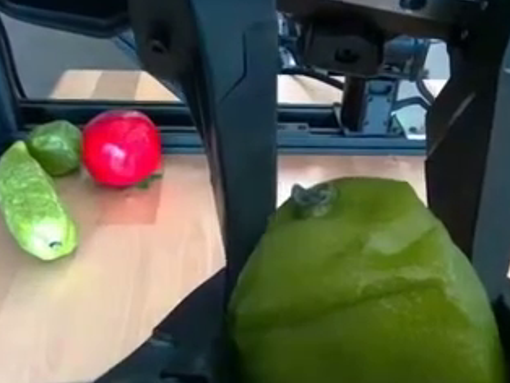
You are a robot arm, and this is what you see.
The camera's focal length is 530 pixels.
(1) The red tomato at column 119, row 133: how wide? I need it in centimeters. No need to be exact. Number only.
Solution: 6
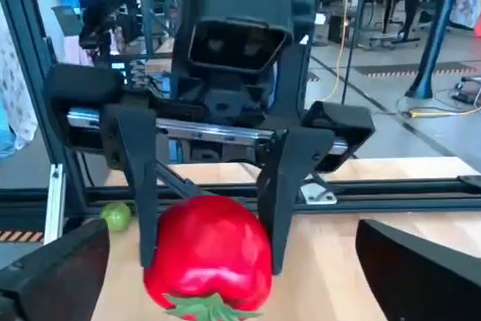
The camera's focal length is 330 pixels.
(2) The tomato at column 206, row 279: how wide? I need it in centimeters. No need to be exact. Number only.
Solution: 5
